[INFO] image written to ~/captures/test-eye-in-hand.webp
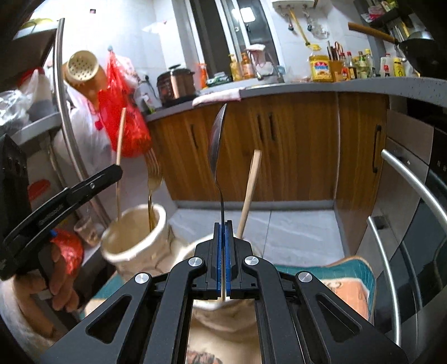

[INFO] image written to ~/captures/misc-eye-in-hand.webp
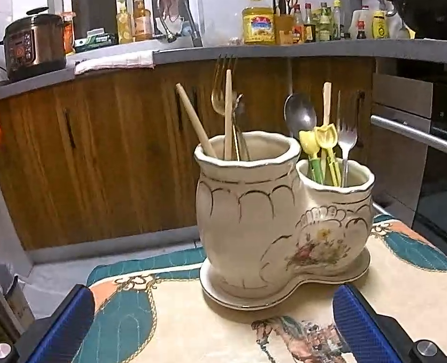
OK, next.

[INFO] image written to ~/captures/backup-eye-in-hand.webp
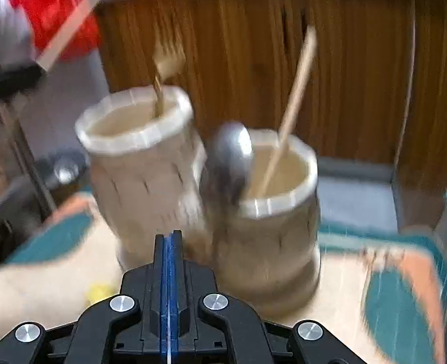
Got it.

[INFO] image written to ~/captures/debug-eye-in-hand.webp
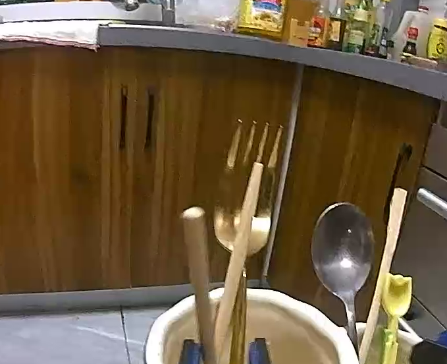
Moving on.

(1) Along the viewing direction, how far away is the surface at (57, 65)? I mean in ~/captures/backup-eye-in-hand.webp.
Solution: 0.906 meters.
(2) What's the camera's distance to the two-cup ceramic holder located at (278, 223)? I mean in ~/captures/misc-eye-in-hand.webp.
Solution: 0.219 meters.
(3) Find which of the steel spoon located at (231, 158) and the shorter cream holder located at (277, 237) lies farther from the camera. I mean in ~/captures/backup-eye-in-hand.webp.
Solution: The shorter cream holder.
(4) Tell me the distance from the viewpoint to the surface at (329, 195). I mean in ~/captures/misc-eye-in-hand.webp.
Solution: 0.240 meters.
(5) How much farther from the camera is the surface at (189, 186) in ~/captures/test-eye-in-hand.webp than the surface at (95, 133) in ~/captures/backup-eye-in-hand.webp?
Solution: 1.034 meters.
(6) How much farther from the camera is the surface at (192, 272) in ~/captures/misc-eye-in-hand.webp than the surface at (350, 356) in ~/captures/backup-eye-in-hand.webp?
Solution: 0.260 meters.
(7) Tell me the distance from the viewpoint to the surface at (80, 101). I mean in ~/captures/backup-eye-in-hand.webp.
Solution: 1.071 meters.
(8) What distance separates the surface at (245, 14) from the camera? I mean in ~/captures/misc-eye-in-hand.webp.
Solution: 1.336 meters.
